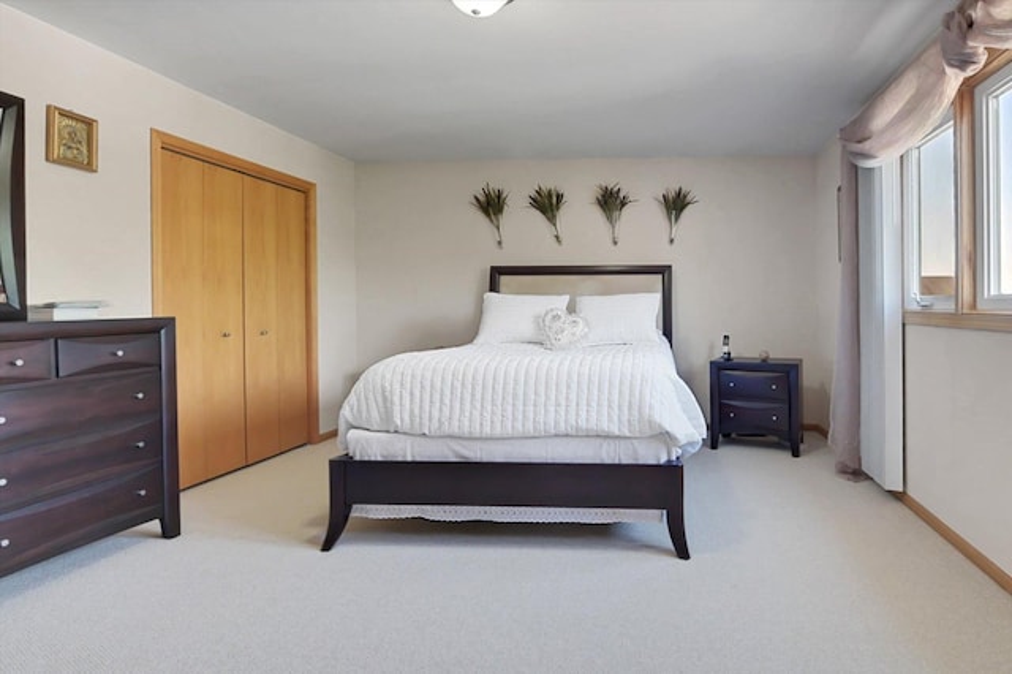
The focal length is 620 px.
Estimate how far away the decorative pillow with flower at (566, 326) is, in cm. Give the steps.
Edges: (539, 329), (587, 329)
True size ~ 30.8 cm
Size in the image = 587 - 539 = 48 px
Distance = focal length * true size / size in the image = 620 * 30.8 / 48 = 397.8 cm
